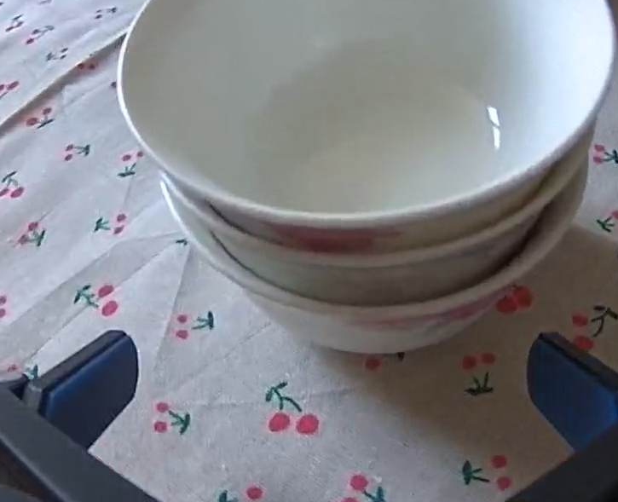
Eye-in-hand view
What's the as-the-crow-flies distance from the point at (233, 494) to the point at (460, 24) (millimetres)? Leave out the unit.

140

distance camera the point at (233, 494)
Report lengths in millimetres. Leave out the unit.

161

Where along the depth axis is the point at (460, 24), counting from the camera (millimetres)? Leave out the unit.

159

Checking: how far is the point at (338, 106) from my camera right now (millimetres)? Leave out the unit.

170

What's the depth of the point at (243, 474) in this frame (millimetres)? Leave out the unit.

164

the point at (128, 308) further than 100 mm from cam
Write 1 for yes and 0 for no.

1

Depth to the point at (323, 101), please. Report lengths in millimetres. Leave out the unit.

170

Please tell me the depth of the point at (464, 333) as seen from the camera. Report lengths in millimetres. Leave out the unit.

182

